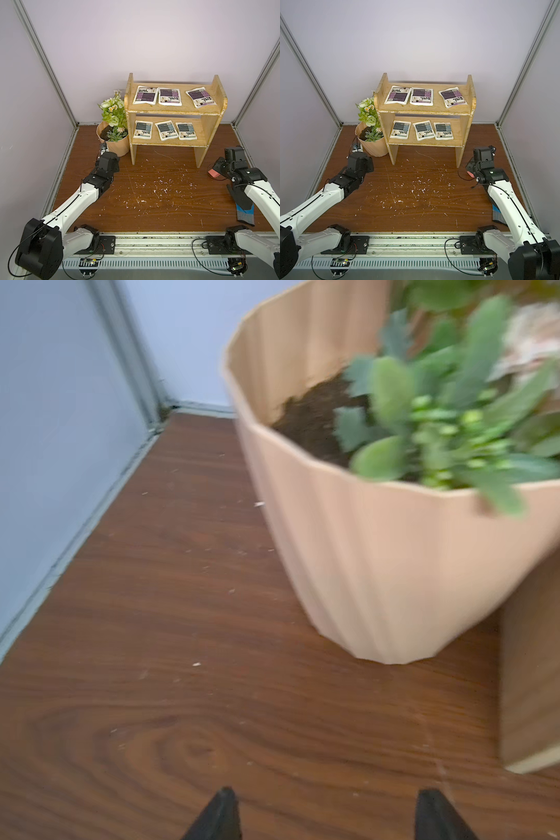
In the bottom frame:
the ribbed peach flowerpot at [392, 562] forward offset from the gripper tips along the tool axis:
0.08 m
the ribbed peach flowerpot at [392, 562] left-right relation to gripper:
right
